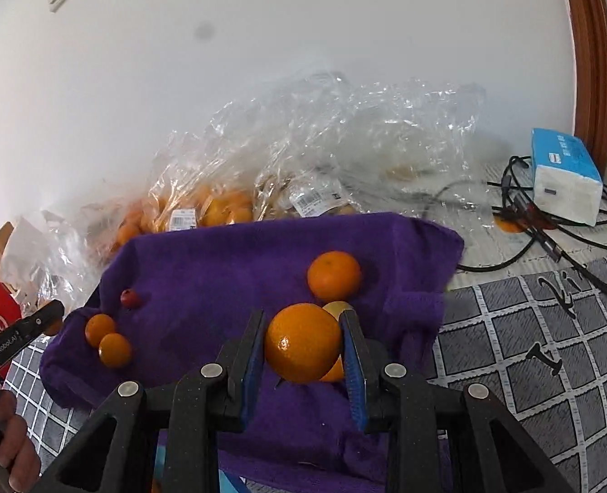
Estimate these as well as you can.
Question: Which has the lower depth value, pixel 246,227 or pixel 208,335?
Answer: pixel 208,335

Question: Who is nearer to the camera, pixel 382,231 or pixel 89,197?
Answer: pixel 382,231

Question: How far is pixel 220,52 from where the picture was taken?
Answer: about 29.2 cm

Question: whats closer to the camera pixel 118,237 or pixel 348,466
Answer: pixel 348,466

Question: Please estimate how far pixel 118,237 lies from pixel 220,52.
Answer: about 29.4 cm

